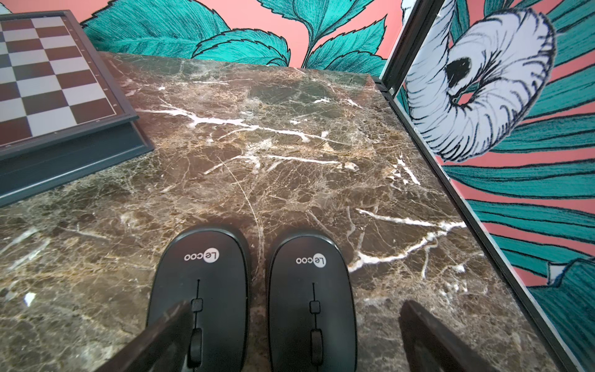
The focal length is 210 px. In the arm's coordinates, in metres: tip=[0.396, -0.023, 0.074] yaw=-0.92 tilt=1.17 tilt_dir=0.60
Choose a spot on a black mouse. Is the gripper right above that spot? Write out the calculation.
Black mouse: at (310, 310)
Going straight down, the gripper lands at: (288, 324)
Error right in the image ≈ 0.013 m
Error up in the image ≈ 0.005 m
Image right, in the arm's axes = (cos(yaw), sin(yaw)) = (cos(-0.92), sin(-0.92)) = (0.606, -0.796)
Image up, in the arm's axes = (-sin(yaw), cos(yaw)) = (0.796, 0.606)
Move = error right * image right + error up * image up = 0.013 * (0.606, -0.796) + 0.005 * (0.796, 0.606) = (0.012, -0.007) m
New position = tip + move = (0.396, -0.023) + (0.012, -0.007) = (0.408, -0.030) m
Distance to move = sqrt(0.012^2 + (-0.007)^2) = 0.014 m
Lined up (within 0.02 m)? 0.014 < 0.02, so yes
